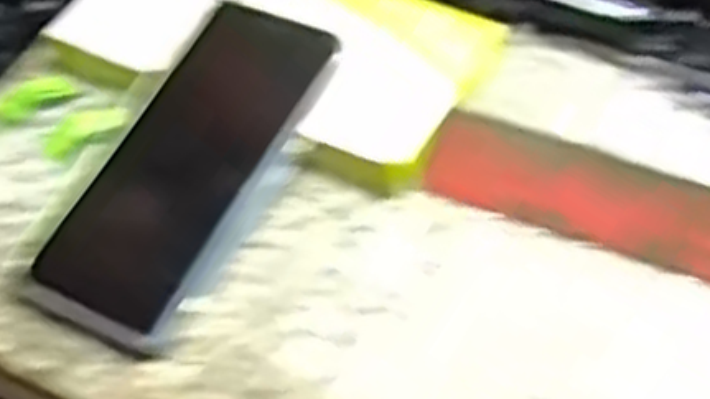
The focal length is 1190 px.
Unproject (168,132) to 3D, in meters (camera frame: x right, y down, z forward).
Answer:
(-0.077, -0.027, 0.485)

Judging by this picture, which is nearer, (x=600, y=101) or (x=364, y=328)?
(x=364, y=328)

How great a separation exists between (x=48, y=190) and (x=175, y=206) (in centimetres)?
6.8

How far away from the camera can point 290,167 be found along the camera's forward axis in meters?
0.466

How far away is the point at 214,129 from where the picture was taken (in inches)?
18.79

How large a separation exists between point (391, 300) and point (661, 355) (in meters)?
0.099

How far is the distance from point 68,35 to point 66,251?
0.403 feet

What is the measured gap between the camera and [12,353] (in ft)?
1.446

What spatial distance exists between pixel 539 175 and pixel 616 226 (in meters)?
0.035

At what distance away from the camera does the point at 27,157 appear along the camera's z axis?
20.16 inches

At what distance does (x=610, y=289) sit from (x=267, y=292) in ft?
0.419

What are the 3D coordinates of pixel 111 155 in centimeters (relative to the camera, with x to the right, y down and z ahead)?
(-10.1, -1.8, 48.6)

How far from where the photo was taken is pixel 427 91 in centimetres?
49.4

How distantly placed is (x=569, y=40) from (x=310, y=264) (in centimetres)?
16.9

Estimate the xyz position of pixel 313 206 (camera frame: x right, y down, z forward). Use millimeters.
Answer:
(-17, 3, 485)

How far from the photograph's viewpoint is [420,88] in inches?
19.44

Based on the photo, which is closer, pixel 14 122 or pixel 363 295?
pixel 363 295

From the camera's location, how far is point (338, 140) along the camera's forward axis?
475 millimetres

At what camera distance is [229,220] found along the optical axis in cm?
45.6

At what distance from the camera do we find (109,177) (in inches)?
18.82
